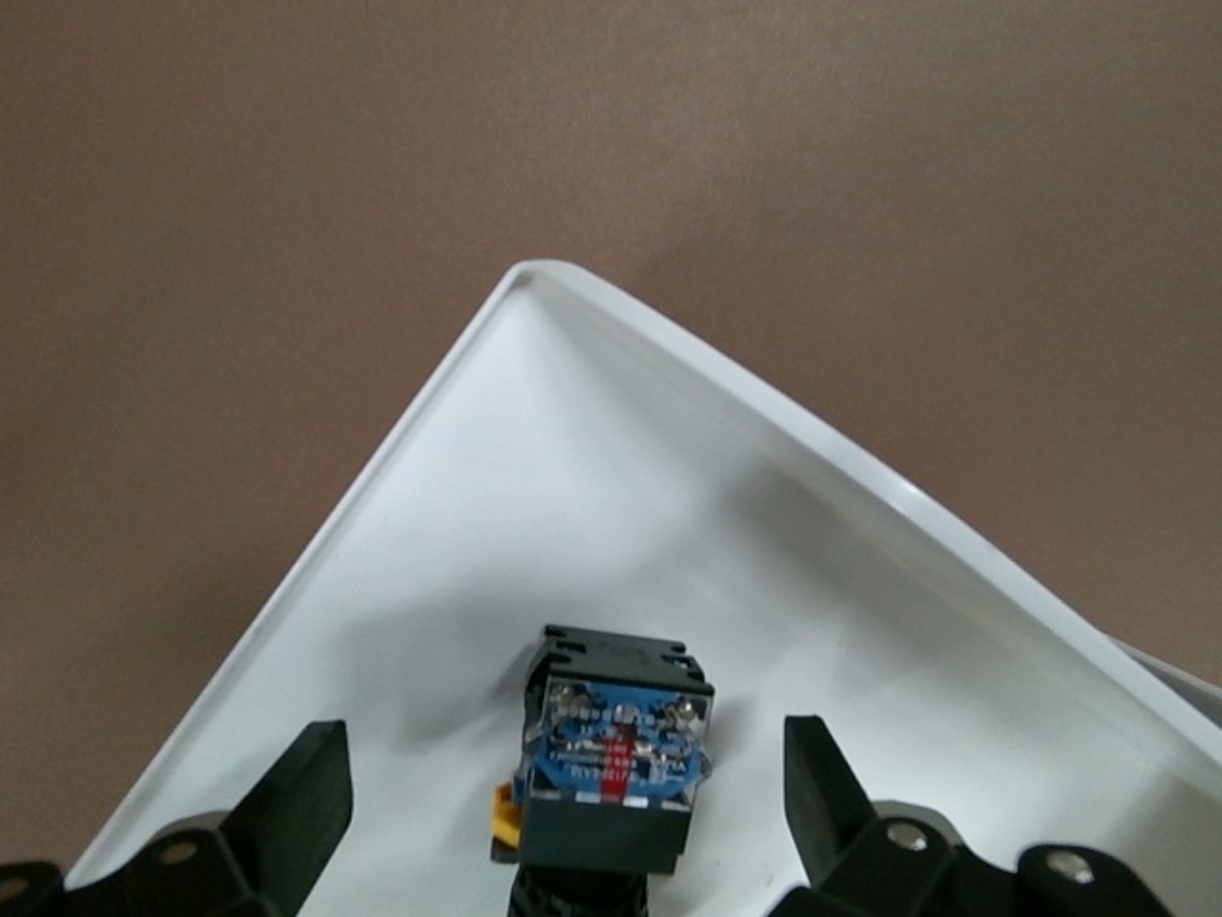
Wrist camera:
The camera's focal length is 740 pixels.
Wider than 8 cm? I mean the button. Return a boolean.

false

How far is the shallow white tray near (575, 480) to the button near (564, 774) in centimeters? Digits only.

5.8

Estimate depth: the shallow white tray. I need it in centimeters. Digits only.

15.7

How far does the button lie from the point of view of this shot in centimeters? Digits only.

13.8

